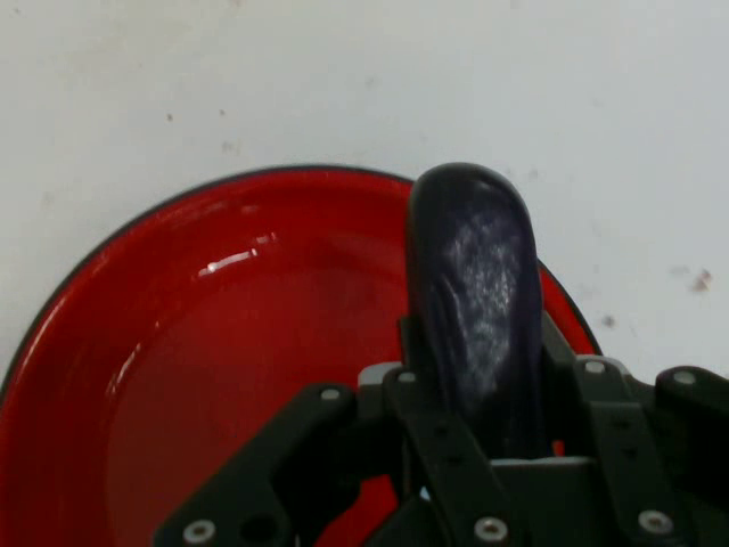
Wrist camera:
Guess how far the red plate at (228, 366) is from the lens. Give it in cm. I'd estimate 29.3 cm.
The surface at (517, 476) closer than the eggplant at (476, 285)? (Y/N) Y
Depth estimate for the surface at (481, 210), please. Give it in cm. 17.2 cm, roughly.
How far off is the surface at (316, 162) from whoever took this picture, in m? Approximately 0.325 m.
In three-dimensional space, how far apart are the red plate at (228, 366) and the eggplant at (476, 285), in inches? Somewhere around 6.2 in.
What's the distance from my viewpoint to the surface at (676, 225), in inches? Depth: 12.5 in.
